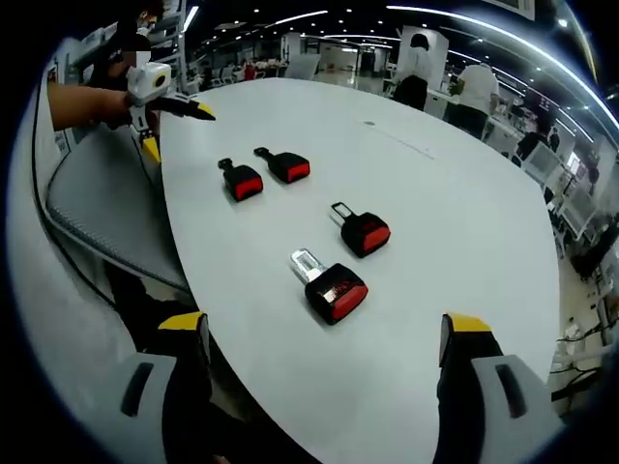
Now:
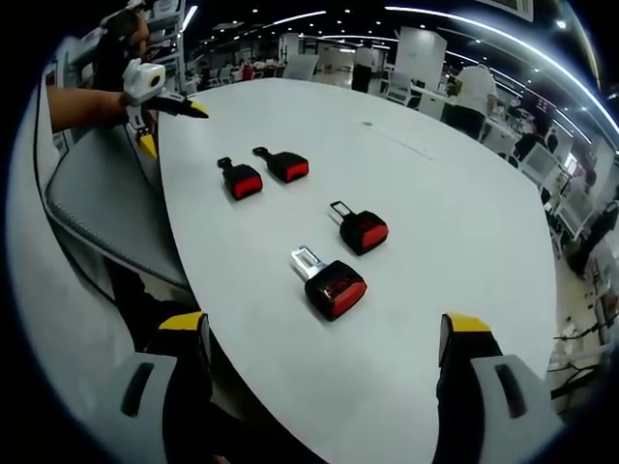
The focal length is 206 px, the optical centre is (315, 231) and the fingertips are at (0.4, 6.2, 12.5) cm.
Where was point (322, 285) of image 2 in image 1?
[322, 289]
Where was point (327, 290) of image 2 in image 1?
[327, 294]
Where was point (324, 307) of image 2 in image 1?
[324, 310]
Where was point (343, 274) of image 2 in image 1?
[344, 277]
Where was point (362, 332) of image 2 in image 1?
[363, 334]
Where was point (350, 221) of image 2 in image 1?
[351, 223]
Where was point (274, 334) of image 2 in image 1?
[272, 339]
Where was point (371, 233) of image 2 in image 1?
[373, 235]
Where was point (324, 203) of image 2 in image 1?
[325, 204]
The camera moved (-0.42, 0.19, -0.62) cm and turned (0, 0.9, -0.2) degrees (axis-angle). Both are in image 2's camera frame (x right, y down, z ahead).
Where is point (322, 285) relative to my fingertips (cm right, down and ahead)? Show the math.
Same point in image 1: (322, 289)
Lens distortion: small
Without the rotation = (322, 289) rotated by (0, -0.9, 0.2) degrees = (319, 289)
Disparity in y = 289 − 285 = 4 px, too small to triangulate
Depth ≈ 20.5 cm
Right of the camera ≈ 0.7 cm
Down from the camera ≈ 5.6 cm
Offset = (right, down, depth) − fingertips = (0.7, 5.6, 20.5) − (0.4, 6.2, 12.5) = (0.3, -0.6, 8.0) cm
Would the fingertips close on that exact spot? no
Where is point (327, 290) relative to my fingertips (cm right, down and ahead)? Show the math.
Same point in image 1: (327, 294)
Lens distortion: small
Without the rotation = (327, 294) rotated by (0, -0.9, 0.2) degrees = (324, 294)
Disparity in y = 294 − 290 = 4 px, too small to triangulate
Depth ≈ 20.2 cm
Right of the camera ≈ 1.2 cm
Down from the camera ≈ 6.0 cm
Offset = (right, down, depth) − fingertips = (1.2, 6.0, 20.2) − (0.4, 6.2, 12.5) = (0.8, -0.2, 7.7) cm
Would the fingertips close on that exact spot? no
